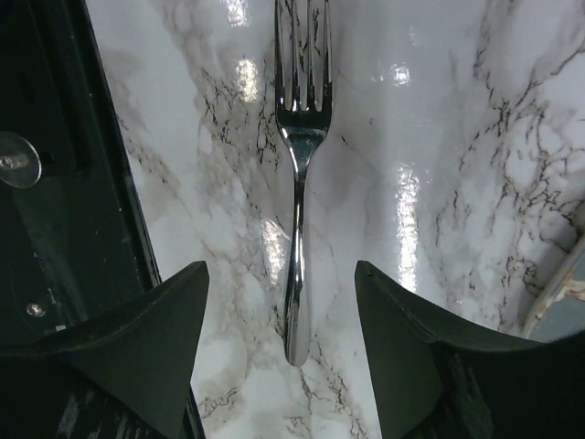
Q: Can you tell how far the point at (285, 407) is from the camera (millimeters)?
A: 239 mm
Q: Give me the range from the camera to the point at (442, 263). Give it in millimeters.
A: 186 mm
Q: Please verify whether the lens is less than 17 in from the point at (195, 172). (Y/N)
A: Y
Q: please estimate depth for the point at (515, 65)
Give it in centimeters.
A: 14.8 cm
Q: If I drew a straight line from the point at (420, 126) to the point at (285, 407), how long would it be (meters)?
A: 0.195 m
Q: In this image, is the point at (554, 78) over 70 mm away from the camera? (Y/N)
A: Y
